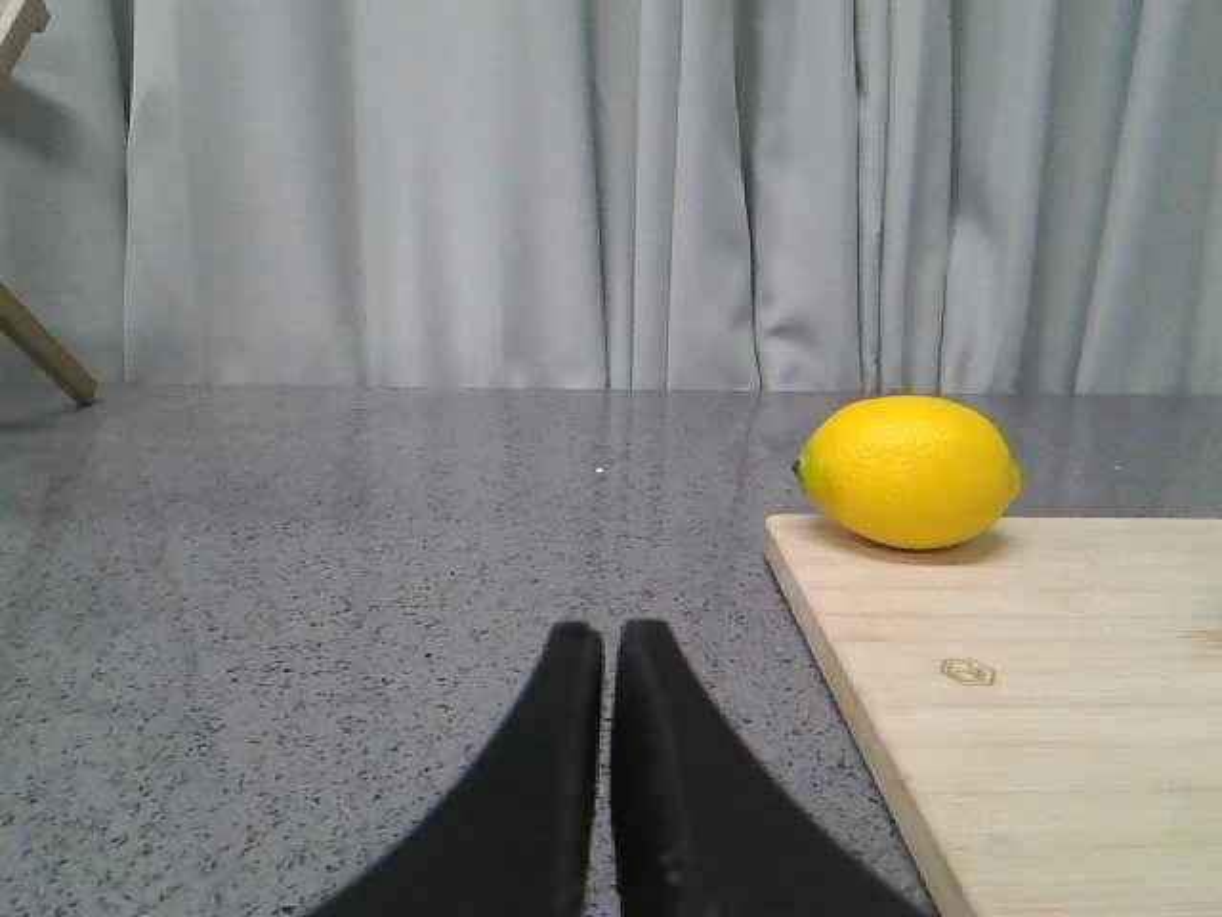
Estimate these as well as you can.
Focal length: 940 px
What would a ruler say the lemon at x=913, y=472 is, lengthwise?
around 9.0 cm
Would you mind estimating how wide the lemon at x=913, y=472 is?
around 6.3 cm
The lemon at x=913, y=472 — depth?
around 37.6 cm
